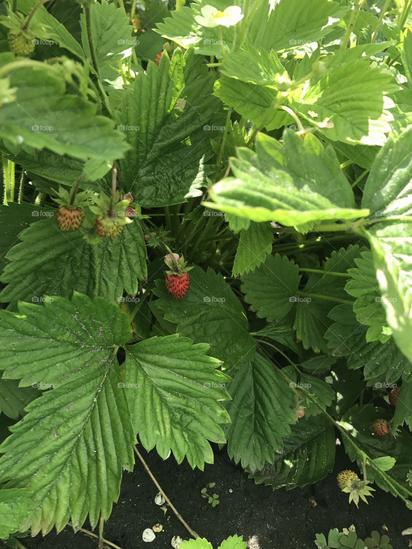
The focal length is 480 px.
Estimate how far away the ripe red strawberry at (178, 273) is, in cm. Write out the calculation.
Edge pixels: (176, 253), (177, 299)
Real size ≈ 2.2 cm
Size in pixels = sqrt((177 - 176)^2 + (299 - 253)^2) = 46 px
Depth = focal length * real size / size in pixels = 480 * 2.2 / 46 = 23.0 cm
